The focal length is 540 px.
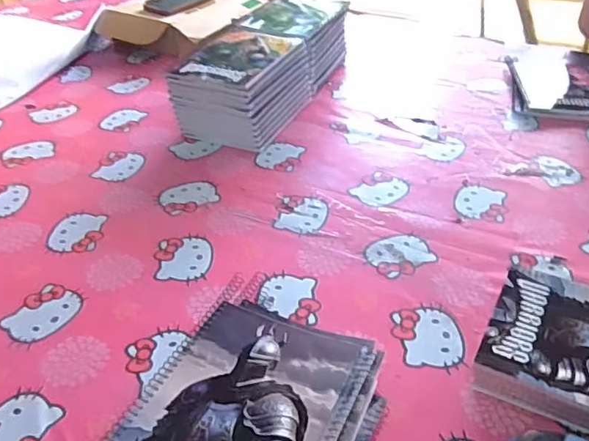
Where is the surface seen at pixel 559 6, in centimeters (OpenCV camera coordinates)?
(82.5, -66.5, 161.0)

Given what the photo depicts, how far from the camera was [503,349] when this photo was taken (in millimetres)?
500

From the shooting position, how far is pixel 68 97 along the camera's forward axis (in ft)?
3.613

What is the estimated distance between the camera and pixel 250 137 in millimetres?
883

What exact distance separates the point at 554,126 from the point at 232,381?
0.719 metres

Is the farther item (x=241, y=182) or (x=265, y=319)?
(x=241, y=182)

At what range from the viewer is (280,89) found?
0.907 meters

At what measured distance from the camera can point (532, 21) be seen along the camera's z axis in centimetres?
166.7

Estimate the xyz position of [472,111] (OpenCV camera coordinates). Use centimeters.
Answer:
(32.0, -19.6, 94.6)

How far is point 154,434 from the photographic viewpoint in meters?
0.439

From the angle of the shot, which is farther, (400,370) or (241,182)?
(241,182)

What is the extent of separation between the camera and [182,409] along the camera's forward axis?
1.486 ft

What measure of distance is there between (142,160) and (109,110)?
0.642 feet

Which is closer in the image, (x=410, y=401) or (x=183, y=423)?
(x=183, y=423)

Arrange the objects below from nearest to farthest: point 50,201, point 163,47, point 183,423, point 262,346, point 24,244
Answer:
1. point 183,423
2. point 262,346
3. point 24,244
4. point 50,201
5. point 163,47

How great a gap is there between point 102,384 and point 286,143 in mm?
486

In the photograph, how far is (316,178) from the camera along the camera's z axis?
2.695 ft

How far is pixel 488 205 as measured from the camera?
2.430 ft

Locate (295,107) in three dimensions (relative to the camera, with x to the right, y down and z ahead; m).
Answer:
(0.005, -0.205, 0.980)

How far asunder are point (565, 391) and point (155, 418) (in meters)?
0.346

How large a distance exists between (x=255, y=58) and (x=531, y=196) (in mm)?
484

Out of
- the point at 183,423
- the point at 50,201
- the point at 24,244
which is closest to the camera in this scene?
the point at 183,423

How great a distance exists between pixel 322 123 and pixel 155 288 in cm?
43.9
